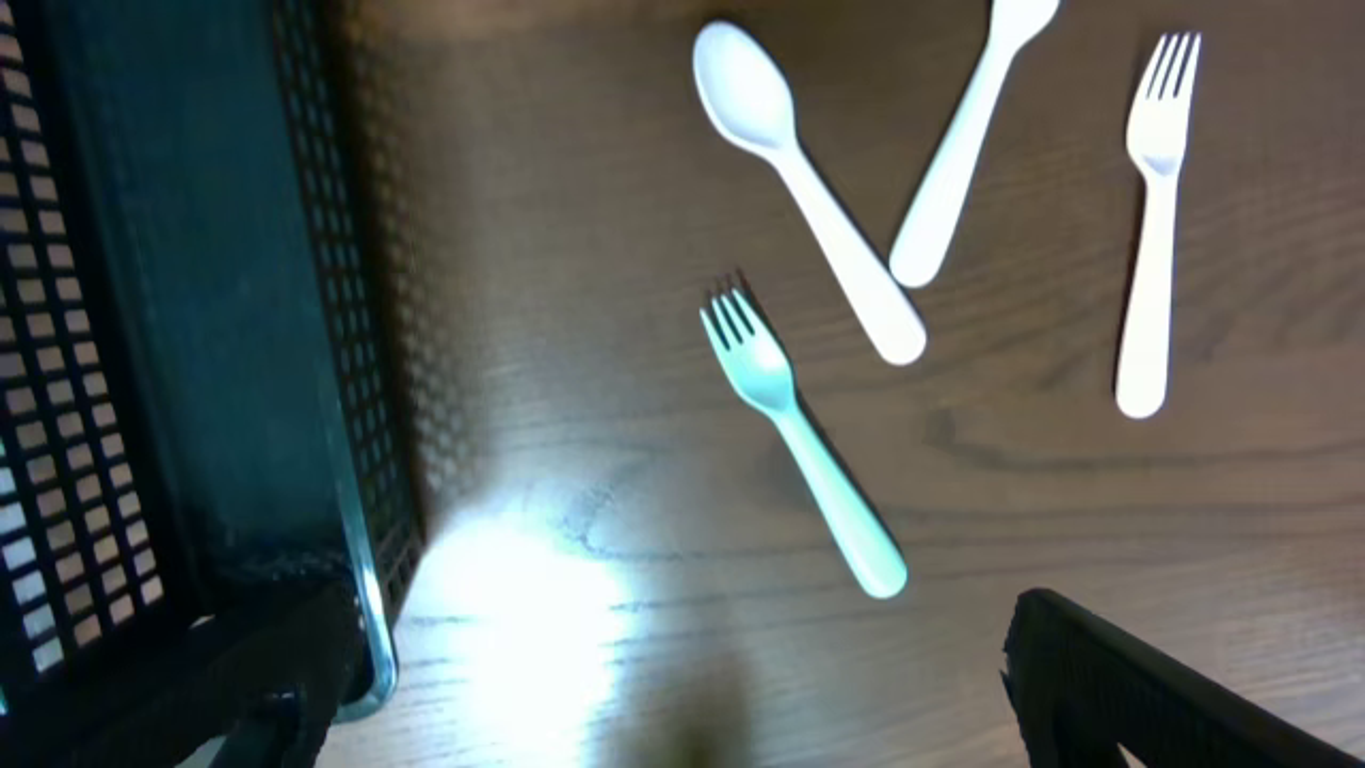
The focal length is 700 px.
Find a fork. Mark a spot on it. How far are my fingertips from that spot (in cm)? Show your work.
Where the fingertips would meet: pixel (674, 635), depth: about 9.5 cm
Fork: pixel (756, 363), depth: about 29.6 cm
Forward = object depth - fingertip depth = 29.6 - 9.5 = 20.1 cm
Right of the fingertips: about 3.4 cm
Down from the fingertips: about -4.2 cm
Total distance = sqrt(forward^2 + right^2 + down^2) = sqrt(20.1^2 + 3.4^2 + (-4.2)^2) = 20.8 cm
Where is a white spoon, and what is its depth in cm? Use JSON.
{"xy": [741, 86], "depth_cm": 27.4}
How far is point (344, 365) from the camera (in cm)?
23.1
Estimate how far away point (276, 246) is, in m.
0.28
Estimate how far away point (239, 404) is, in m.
0.29
